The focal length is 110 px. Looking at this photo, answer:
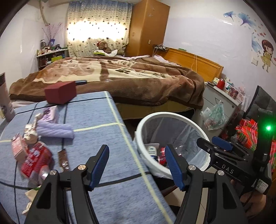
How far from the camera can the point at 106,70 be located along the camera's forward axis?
0.823 meters

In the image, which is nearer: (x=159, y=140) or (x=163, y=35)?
(x=159, y=140)

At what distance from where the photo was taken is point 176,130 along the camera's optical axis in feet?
1.253

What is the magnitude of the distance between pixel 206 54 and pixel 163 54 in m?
0.869

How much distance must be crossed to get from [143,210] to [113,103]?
33.9cm

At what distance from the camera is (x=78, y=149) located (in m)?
0.208

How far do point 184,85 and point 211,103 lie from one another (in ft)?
1.107

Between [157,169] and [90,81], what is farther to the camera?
[90,81]

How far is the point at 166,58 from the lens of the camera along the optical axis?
65.63 inches

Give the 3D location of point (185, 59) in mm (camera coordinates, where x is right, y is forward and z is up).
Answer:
(754, 1308, 901)

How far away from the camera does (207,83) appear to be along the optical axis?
2.626ft

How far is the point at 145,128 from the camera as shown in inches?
13.27

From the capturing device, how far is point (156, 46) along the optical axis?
1.680 meters

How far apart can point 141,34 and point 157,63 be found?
88.8 centimetres

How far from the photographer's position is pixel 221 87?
0.728 metres

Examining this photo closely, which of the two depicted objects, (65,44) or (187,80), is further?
(65,44)

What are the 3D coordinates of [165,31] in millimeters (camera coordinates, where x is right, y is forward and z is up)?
(595, 1596, 1829)

